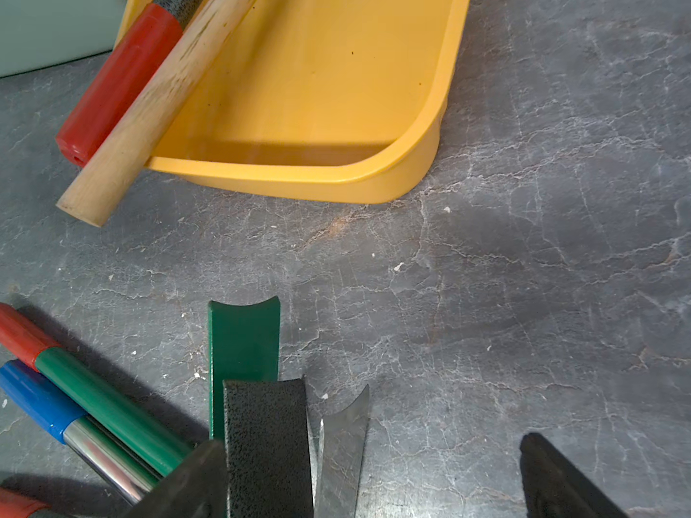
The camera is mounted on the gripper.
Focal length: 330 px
In image terms, is the wooden handle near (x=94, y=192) left of the end effector? Answer yes or no.
Yes

gripper pushed 10 inches where it points... still short of the wooden handle? Answer yes or no.
No

